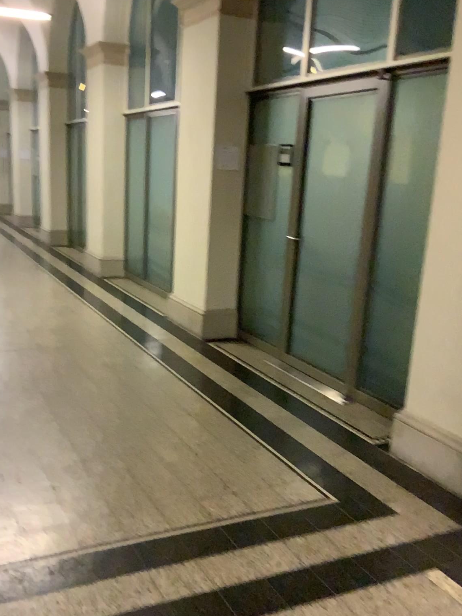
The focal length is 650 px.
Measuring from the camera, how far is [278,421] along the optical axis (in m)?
4.15

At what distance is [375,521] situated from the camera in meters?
2.95

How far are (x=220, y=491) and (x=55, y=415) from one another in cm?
138

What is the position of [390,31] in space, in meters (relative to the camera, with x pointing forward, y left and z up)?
(3.91, -0.94, 1.63)

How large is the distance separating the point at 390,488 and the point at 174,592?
1387mm

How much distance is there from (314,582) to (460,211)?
1866 mm

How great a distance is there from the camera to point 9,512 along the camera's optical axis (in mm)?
2849

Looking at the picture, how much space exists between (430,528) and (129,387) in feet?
7.95

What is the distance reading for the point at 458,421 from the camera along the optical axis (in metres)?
3.28

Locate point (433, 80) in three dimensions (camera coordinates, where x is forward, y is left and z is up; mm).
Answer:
(3806, -1158, 1302)

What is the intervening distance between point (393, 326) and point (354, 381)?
1.76 ft

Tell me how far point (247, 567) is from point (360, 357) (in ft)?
7.36

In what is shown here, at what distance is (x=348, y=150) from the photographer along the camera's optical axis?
14.8 feet

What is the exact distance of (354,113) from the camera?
443 cm

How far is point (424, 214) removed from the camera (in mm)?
3932

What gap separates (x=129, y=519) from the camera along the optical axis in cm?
286

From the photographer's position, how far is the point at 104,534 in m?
2.73

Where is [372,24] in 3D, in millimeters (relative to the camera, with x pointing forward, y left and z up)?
(4211, -896, 1790)
